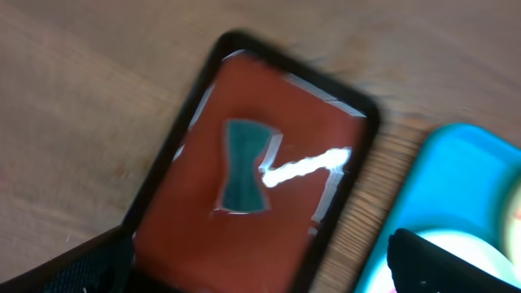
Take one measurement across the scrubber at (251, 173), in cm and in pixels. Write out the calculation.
Actual span ≈ 8.9 cm
Edges: (250, 212), (253, 122)
Apparent span = √((253 - 250)² + (212 - 122)²) = 90 px
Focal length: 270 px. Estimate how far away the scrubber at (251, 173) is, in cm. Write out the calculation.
Distance from the camera = focal length · actual span / apparent span = 270 · 8.9 / 90 = 26.7 cm
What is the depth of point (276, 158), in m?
0.29
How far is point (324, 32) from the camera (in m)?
0.31
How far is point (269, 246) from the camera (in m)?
0.29
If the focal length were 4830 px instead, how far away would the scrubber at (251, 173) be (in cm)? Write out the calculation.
Distance from the camera = focal length · actual span / apparent span = 4830 · 8.9 / 90 = 477.6 cm
